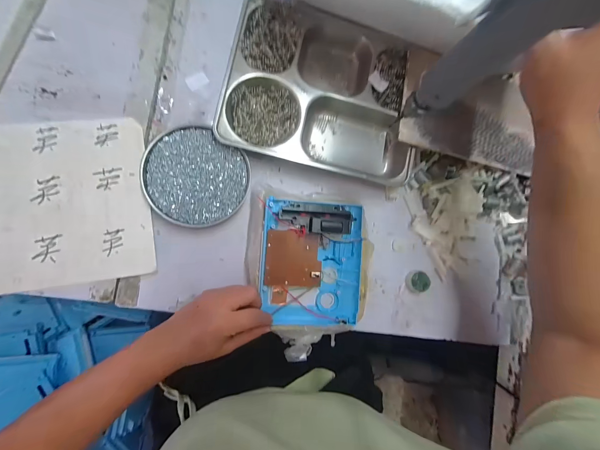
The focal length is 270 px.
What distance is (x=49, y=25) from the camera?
1.179 feet

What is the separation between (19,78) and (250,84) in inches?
11.43

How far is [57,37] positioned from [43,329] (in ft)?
2.082

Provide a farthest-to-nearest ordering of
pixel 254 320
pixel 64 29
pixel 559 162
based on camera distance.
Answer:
1. pixel 64 29
2. pixel 254 320
3. pixel 559 162

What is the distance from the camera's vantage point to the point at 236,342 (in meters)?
0.327

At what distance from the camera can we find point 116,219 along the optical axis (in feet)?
1.186

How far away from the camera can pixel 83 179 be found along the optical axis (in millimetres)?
359

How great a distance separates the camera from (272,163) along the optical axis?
404mm

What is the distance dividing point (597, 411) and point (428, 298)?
0.226m

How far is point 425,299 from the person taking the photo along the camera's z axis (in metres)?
0.431

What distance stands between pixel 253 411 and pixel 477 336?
14.59 inches

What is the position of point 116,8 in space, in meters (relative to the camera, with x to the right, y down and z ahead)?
(-0.249, -0.295, 0.371)

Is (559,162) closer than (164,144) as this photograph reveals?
Yes

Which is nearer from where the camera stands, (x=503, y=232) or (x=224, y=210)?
(x=224, y=210)

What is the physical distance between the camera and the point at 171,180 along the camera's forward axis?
0.366 metres

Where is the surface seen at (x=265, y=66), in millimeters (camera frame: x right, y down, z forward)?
(-48, -220, 377)

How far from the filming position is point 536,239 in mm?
284

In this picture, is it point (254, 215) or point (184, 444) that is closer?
point (184, 444)

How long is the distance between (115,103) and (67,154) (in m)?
0.090

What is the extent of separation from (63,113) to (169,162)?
0.152m

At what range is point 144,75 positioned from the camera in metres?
0.377

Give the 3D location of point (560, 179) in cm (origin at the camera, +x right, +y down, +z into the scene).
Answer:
(23.8, -4.2, 24.9)

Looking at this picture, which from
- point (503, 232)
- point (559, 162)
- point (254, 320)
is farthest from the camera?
point (503, 232)
